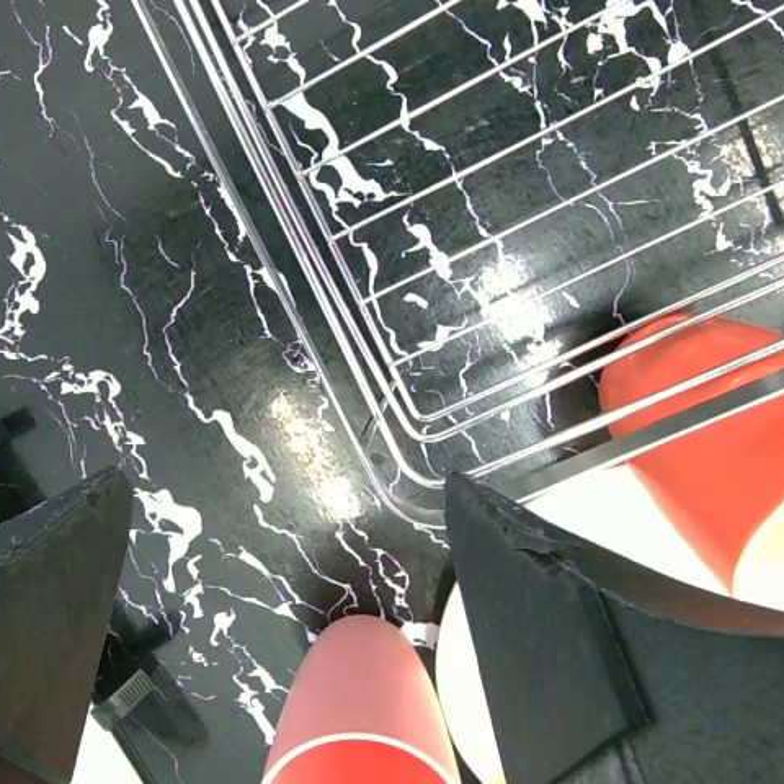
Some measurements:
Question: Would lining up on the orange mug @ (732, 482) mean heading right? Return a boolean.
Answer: true

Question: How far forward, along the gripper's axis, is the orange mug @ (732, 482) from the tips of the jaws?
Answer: 0.022 m

